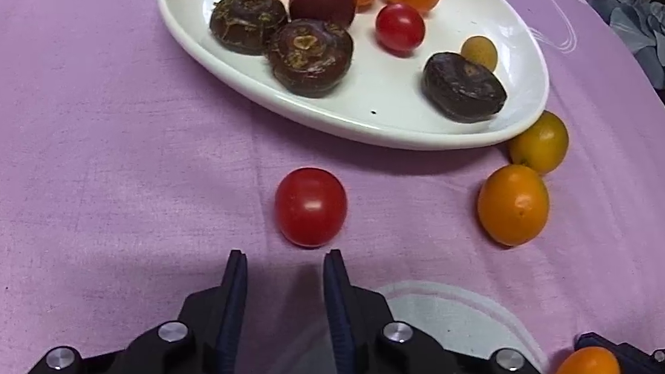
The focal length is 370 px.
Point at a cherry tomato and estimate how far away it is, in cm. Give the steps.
Position in the image: (311, 197)
Endpoints: (311, 167), (311, 247)
Apparent size = 247 - 167 = 80 px
Actual size ~ 3.0 cm
Depth = focal length * actual size / apparent size = 370 * 3.0 / 80 = 13.9 cm
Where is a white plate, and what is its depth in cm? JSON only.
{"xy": [378, 104], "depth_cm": 18.5}
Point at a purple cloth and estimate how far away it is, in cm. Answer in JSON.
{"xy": [42, 170], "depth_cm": 14.8}
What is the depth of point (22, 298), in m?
0.12
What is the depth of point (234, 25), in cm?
17.7
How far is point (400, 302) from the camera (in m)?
0.14
